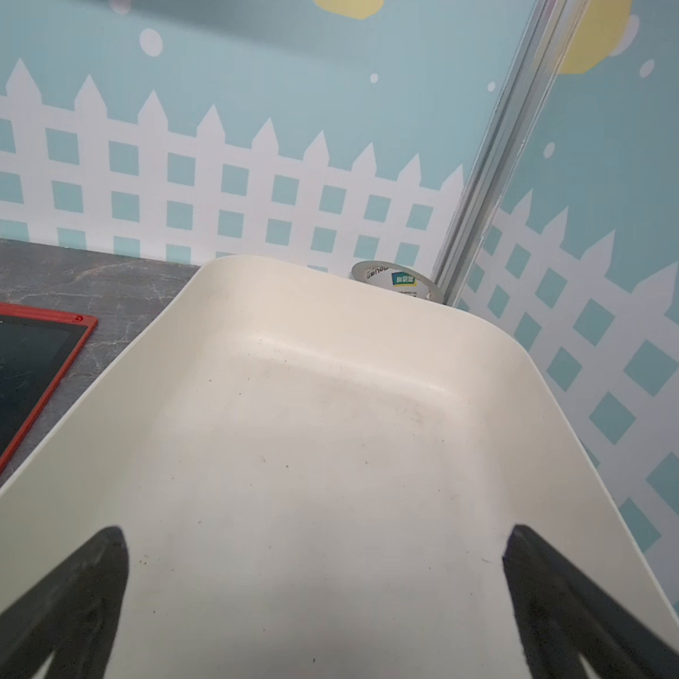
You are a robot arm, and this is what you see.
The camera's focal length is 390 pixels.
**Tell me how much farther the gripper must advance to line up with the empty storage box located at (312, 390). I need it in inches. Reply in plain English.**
Looks like 8.2 inches.

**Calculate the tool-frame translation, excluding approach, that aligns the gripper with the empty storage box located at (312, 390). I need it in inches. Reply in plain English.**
Move the gripper 0.3 inches left and 3.7 inches down.

